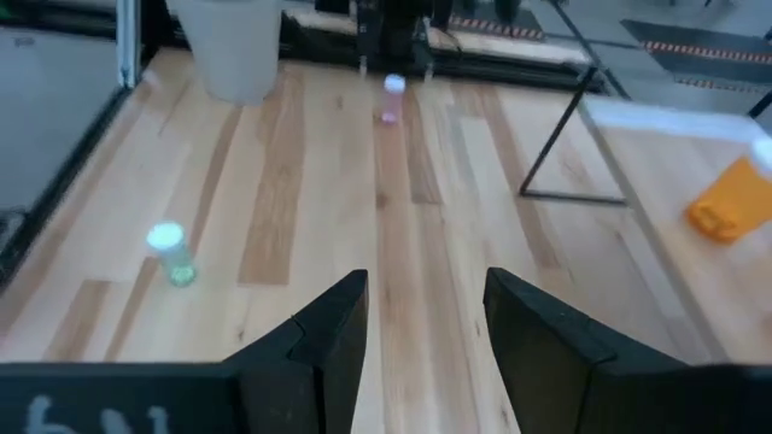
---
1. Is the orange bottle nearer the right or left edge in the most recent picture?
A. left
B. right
B. right
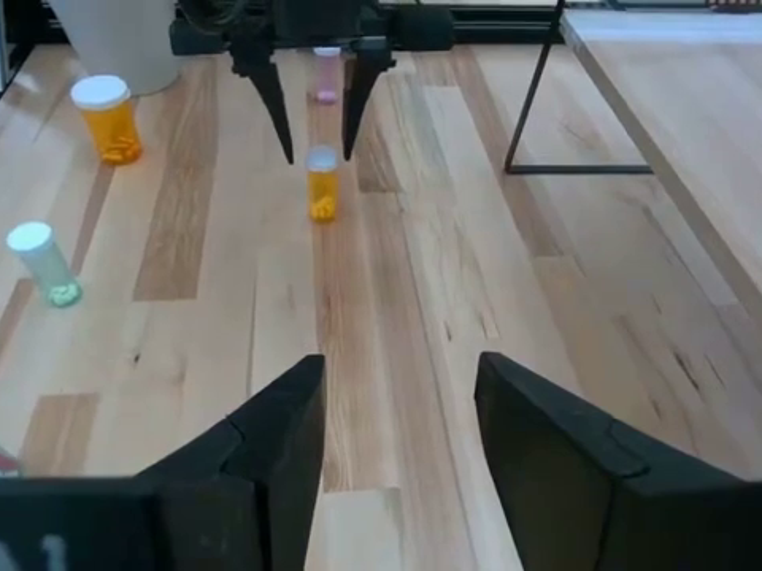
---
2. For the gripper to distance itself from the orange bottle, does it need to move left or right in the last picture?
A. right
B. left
A. right
